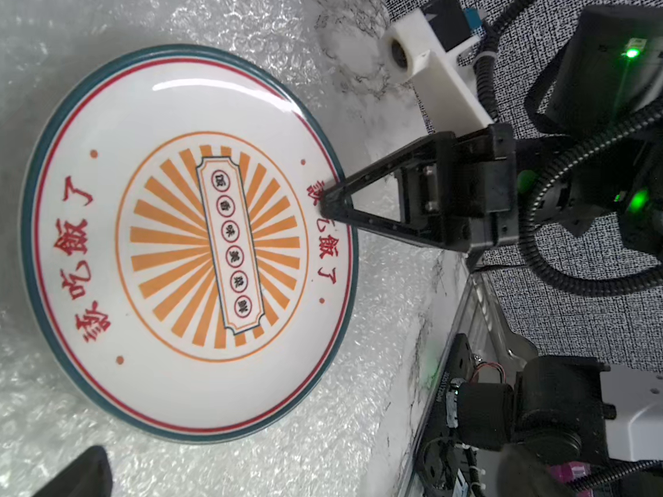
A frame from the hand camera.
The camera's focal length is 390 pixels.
Input: To slide the plate located at [192, 271] to the nearest side edge of the photo, which way should it move, left or right?
Output: Left.
Input: Because of the plate located at [192, 271], which side of the frame is the risky lane, left or right?
Output: Left.
